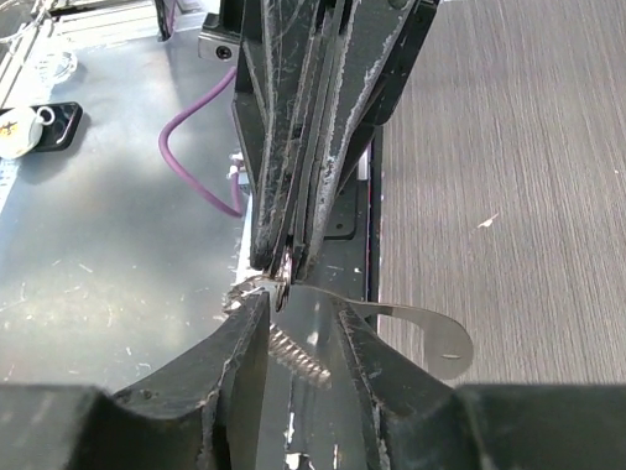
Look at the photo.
Can you tell how far pixel (396, 361) is from the camera?
[1] 31 centimetres
[2] 17 centimetres
[3] 56 centimetres
[4] 9 centimetres
Answer:
4
Camera distance of pixel (85, 175)?
[1] 292 centimetres
[2] 102 centimetres
[3] 173 centimetres
[4] 60 centimetres
Answer:
4
Out of pixel (619, 166) and pixel (120, 166), which one is the farther away?
[1] pixel (120, 166)
[2] pixel (619, 166)
Answer:
1
